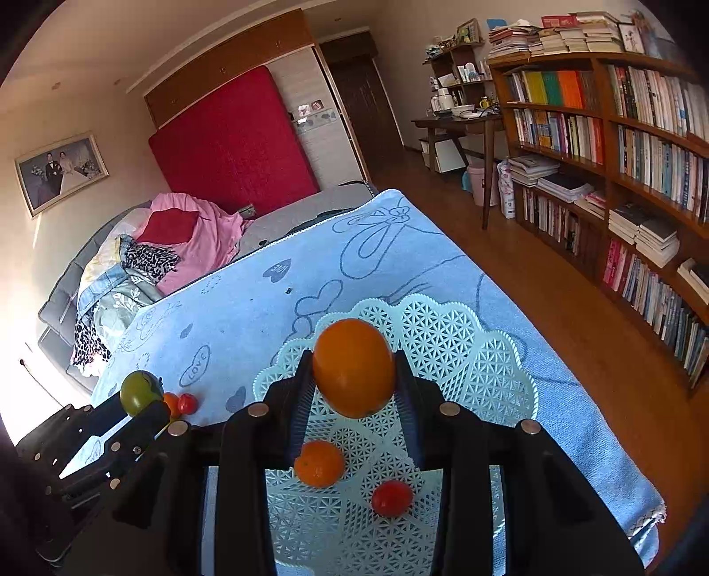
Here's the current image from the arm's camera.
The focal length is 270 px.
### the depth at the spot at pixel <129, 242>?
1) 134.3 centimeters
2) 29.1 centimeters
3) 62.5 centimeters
1

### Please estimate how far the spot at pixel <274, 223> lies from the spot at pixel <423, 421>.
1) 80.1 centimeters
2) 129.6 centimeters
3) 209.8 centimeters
3

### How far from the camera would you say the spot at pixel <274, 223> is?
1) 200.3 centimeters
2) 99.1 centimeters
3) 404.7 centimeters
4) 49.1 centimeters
1

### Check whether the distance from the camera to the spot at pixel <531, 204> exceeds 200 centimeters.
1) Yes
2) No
2

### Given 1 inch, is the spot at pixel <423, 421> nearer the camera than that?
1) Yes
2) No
2

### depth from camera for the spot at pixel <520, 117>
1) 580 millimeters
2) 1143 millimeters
2

